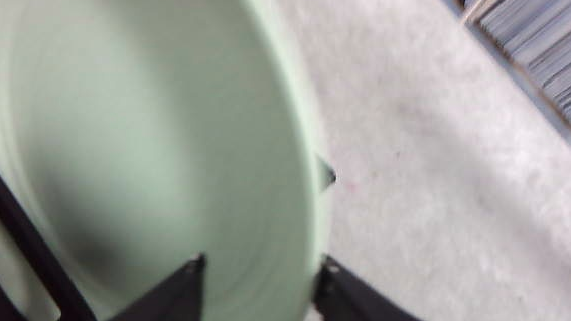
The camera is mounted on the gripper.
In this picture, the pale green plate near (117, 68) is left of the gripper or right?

left

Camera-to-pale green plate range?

18.9 cm

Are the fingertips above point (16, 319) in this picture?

yes

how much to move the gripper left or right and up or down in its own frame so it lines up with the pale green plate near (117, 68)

left: 6.0 cm, up: 4.8 cm

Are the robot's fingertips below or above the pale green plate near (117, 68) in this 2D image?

below

